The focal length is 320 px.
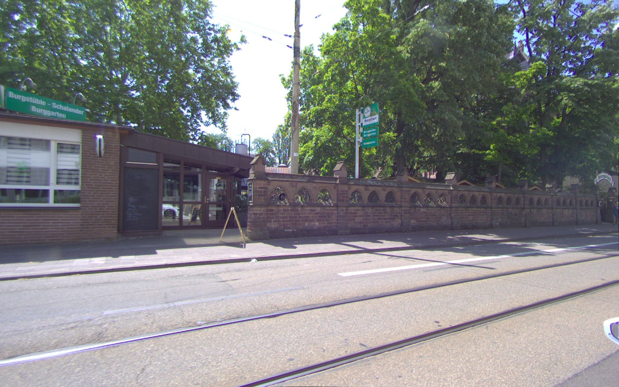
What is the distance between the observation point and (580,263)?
788 cm

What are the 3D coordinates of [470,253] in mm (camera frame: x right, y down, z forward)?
(4719, 1644, 9423)

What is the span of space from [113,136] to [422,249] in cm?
1027

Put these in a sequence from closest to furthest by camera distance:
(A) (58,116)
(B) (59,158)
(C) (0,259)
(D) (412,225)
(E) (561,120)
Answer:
(C) (0,259)
(A) (58,116)
(B) (59,158)
(D) (412,225)
(E) (561,120)

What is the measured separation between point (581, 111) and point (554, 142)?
4.11 metres

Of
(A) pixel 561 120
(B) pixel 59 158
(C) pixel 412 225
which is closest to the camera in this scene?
(B) pixel 59 158

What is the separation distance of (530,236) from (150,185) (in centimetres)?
1667

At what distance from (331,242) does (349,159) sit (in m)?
6.14

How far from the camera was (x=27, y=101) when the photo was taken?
9312 millimetres

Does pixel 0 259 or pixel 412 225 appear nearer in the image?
pixel 0 259

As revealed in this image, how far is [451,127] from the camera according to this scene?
18.3 m

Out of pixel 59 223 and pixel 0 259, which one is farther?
pixel 59 223

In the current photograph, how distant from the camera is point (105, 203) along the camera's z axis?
382 inches

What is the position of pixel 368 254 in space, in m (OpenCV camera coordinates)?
(1.60, 1.57, 8.87)

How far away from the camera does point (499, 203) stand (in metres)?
18.7

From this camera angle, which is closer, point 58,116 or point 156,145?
point 58,116

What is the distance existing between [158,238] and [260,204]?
332 cm

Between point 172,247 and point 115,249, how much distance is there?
1338 mm

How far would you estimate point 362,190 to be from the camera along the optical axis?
13.4 meters

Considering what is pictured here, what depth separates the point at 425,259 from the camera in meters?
8.31

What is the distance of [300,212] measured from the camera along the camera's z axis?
11.8 metres

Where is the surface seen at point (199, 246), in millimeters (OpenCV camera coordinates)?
(-3158, 1352, 8878)

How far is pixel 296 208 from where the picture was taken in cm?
1175
